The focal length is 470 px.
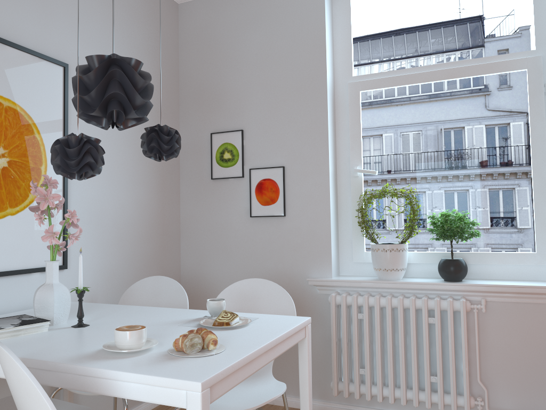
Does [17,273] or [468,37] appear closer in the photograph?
[17,273]

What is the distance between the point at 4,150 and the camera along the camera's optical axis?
2097 millimetres

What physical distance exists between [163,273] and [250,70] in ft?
4.85

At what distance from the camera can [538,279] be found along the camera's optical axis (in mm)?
2608

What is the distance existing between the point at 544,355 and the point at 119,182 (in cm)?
249

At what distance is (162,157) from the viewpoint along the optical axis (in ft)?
6.65

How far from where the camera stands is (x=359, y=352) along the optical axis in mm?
2714

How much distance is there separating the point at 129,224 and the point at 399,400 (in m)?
1.88

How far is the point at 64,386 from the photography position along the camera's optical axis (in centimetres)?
128

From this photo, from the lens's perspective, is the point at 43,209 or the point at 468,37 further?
the point at 468,37

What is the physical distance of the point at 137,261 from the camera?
9.58 ft

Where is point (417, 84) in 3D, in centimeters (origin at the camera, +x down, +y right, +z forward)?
(-71, 97, 290)

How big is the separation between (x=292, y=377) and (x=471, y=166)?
168cm

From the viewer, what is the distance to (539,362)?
2.43 metres

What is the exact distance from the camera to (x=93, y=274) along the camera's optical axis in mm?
2569

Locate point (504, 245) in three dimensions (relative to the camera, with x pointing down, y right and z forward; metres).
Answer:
(0.26, 1.39, 2.67)

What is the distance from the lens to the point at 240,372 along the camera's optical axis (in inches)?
51.3

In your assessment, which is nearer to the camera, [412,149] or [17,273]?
[17,273]

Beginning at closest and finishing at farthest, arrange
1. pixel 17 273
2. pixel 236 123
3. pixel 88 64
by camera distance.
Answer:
pixel 88 64, pixel 17 273, pixel 236 123

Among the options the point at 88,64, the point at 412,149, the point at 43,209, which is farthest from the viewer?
the point at 412,149

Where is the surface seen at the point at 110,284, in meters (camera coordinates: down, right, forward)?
(0.48, -0.84, 2.69)

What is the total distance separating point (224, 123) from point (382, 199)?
1170 millimetres

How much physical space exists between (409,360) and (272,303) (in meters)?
0.97
